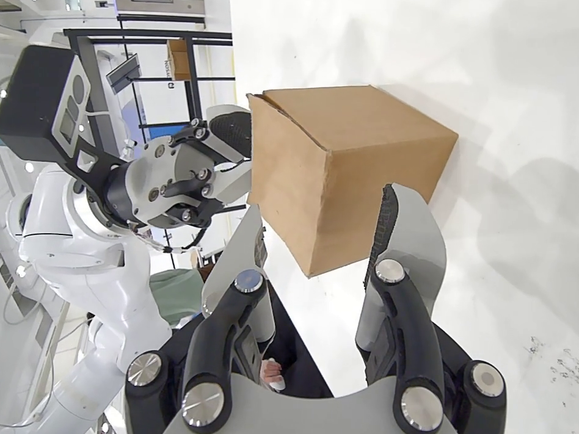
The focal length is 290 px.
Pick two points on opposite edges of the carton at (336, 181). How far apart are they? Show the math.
Actual span ≈ 11.4 cm
Opposite edges: (253, 184), (439, 178)
Span in the image = √((439 - 253)² + (184 - 178)²) = 186 px
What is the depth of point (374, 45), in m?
0.196
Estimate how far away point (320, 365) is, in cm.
41.4
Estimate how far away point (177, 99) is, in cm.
321.2
